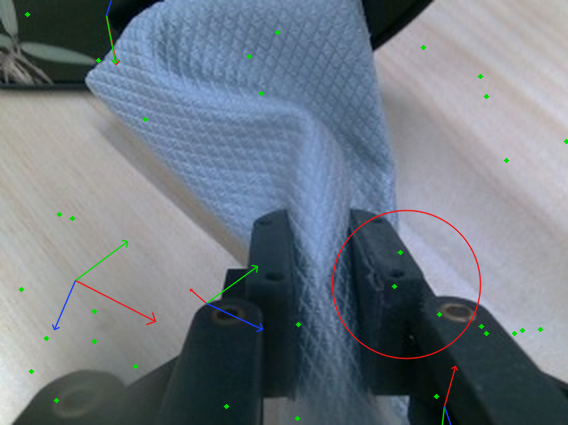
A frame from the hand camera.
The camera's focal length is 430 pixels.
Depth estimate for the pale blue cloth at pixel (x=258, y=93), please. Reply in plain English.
Roughly 4.2 inches from the viewpoint.

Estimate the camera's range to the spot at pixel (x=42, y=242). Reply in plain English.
Estimated at 5.1 inches.

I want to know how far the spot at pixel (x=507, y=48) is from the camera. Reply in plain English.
The depth is 5.7 inches.

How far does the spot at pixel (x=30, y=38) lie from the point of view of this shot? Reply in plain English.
The camera is 4.7 inches from the spot at pixel (x=30, y=38).

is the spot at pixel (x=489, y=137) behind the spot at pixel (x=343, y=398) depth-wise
yes

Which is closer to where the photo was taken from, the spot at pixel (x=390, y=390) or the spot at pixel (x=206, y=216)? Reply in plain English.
The closer one is the spot at pixel (x=390, y=390).

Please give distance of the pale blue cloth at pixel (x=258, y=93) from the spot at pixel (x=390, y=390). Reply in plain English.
Around 2.9 inches, point to point.

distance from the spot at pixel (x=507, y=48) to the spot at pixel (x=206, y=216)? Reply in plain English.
Just about 4.5 inches.

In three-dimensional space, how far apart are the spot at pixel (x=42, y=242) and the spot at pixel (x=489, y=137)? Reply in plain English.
Just about 5.6 inches.

